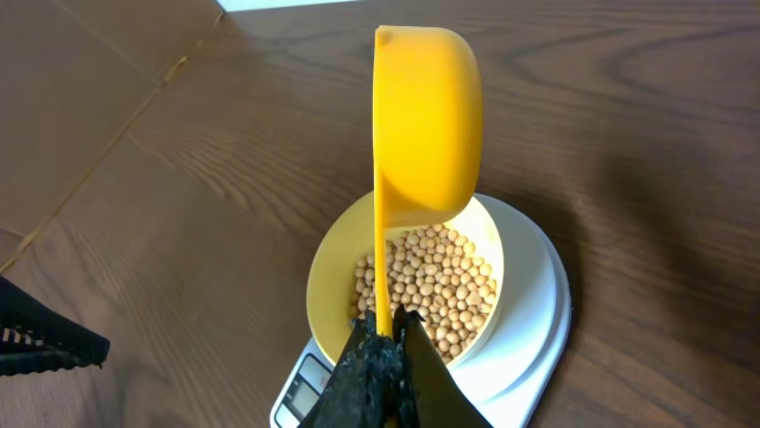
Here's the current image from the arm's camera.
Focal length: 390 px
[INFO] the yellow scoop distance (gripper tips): 61 mm
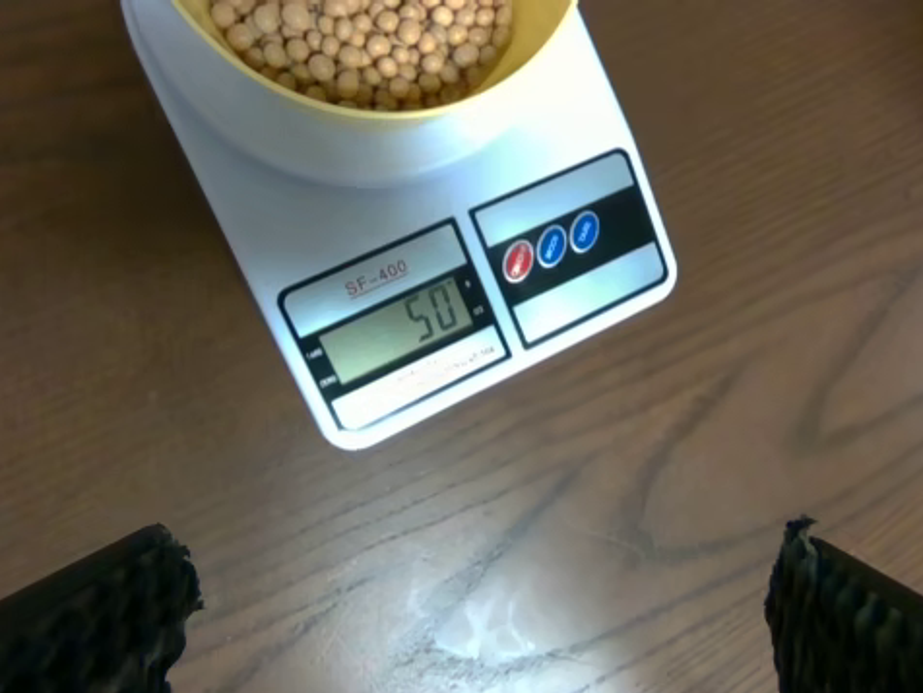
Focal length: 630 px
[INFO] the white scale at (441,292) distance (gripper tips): 141 mm
